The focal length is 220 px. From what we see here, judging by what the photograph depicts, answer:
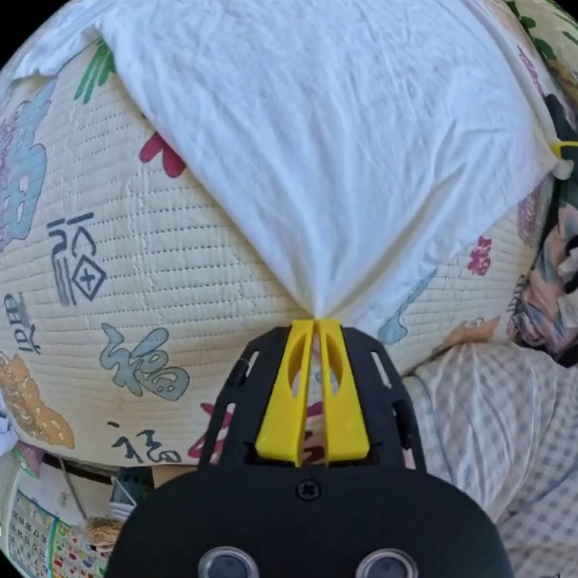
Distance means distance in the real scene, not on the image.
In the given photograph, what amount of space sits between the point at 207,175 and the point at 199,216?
0.095 ft

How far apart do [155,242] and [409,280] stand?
0.718ft

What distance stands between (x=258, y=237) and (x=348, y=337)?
9.5cm

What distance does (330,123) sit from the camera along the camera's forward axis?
138mm

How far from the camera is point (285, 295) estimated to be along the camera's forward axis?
0.177m

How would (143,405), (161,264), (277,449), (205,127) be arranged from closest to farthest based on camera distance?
(277,449)
(205,127)
(161,264)
(143,405)

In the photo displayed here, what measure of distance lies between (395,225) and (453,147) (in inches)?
4.38

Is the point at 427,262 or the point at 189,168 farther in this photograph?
the point at 427,262

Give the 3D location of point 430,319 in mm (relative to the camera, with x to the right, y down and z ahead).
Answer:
(161, 32, 220)

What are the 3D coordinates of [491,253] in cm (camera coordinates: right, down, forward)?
(25.0, -5.3, 20.2)

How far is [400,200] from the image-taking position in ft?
0.541

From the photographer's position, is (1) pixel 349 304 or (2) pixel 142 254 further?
(1) pixel 349 304

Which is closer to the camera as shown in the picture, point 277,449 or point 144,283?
point 277,449

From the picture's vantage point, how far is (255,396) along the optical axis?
75 millimetres

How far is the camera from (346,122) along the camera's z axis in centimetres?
13.9

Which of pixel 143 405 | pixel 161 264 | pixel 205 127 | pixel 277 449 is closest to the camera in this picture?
pixel 277 449

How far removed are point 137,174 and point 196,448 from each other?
0.287m

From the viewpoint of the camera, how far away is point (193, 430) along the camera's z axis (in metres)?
0.208

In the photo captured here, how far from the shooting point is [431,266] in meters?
0.192

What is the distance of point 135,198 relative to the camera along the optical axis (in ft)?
0.444

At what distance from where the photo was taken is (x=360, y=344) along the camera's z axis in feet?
0.317

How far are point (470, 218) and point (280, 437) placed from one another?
0.857 feet

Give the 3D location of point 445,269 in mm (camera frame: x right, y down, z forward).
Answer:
(164, -24, 197)
